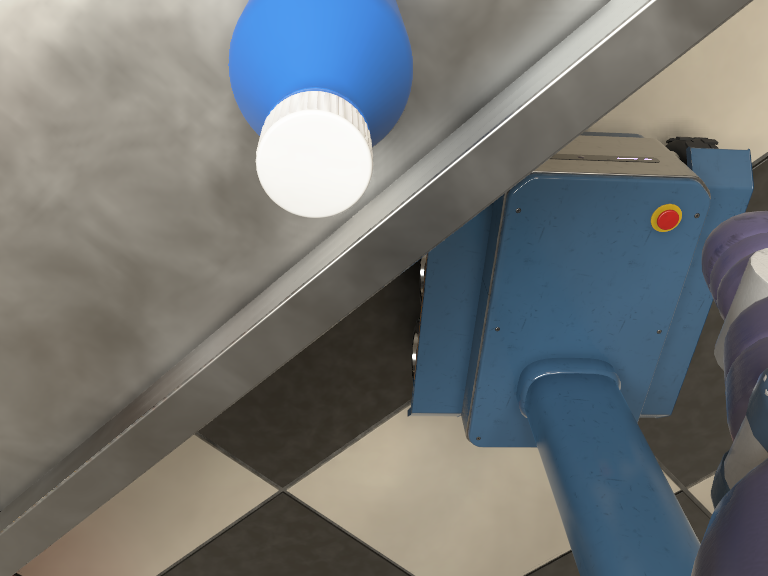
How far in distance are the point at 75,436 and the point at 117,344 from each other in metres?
0.082

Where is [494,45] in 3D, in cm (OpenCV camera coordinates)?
(5.1, -11.2, 32.0)

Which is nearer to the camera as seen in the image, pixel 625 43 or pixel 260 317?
pixel 625 43

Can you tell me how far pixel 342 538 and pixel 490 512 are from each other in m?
0.400

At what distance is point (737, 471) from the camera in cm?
8.7

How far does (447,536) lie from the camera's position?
1.881 metres

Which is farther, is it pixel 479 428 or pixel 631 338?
pixel 479 428

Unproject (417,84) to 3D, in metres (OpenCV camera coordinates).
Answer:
(0.016, -0.096, 0.328)

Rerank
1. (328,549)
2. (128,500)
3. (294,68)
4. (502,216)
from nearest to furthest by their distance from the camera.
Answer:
(294,68), (502,216), (128,500), (328,549)

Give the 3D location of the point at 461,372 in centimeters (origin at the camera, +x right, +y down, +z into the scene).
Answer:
(14.5, 15.8, 130.0)

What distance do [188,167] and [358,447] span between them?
1407 mm

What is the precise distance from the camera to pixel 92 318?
0.390 meters

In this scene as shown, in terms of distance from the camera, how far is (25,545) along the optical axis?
44.7 centimetres

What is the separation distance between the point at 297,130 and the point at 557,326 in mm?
1052

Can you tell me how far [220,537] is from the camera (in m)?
1.833

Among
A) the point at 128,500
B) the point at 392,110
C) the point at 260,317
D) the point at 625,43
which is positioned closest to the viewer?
the point at 392,110

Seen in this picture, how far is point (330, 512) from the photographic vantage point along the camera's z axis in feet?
5.912

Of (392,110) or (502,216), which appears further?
(502,216)

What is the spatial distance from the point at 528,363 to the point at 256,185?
3.059 feet

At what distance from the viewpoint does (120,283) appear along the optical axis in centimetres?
37.9

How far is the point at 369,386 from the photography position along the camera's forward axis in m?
1.575

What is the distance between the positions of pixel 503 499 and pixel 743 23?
3.997ft

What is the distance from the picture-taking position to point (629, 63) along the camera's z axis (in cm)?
29.8
